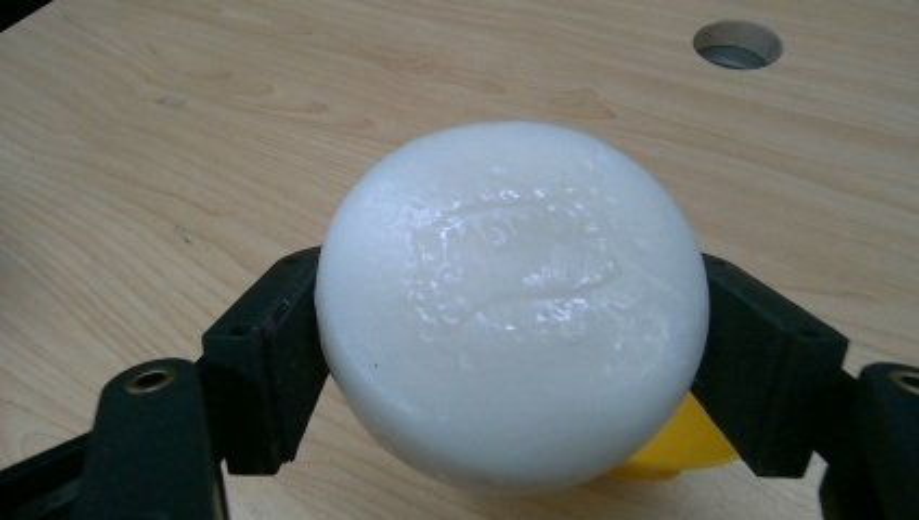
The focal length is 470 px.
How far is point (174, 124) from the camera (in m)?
0.308
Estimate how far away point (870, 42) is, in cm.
27.6
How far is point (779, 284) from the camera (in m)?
0.201
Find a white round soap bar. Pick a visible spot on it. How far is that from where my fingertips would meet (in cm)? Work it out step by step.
Where the fingertips would meet: at (496, 287), depth: about 11.2 cm
White round soap bar: at (512, 291), depth: about 7.1 cm
Forward = object depth - fingertip depth = 7.1 - 11.2 = -4.1 cm
Right of the fingertips: about -0.1 cm
Down from the fingertips: about -0.2 cm
Total distance = sqrt(forward^2 + right^2 + down^2) = sqrt((-4.1)^2 + (-0.1)^2 + (-0.2)^2) = 4.1 cm
